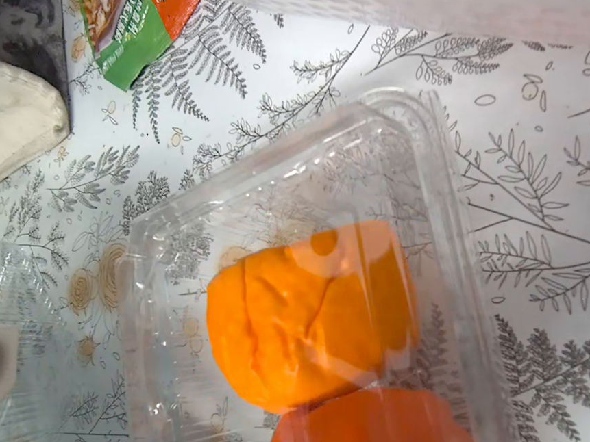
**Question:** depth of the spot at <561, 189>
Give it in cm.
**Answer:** 15.0 centimetres

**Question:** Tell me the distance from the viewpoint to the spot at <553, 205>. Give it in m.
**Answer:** 0.151 metres

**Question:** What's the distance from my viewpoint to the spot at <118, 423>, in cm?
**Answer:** 29.3 centimetres

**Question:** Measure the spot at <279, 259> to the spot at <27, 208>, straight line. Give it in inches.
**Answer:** 12.5 inches

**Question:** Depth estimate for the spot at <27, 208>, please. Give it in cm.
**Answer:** 40.0 centimetres

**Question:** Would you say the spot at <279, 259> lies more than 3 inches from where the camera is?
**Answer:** yes

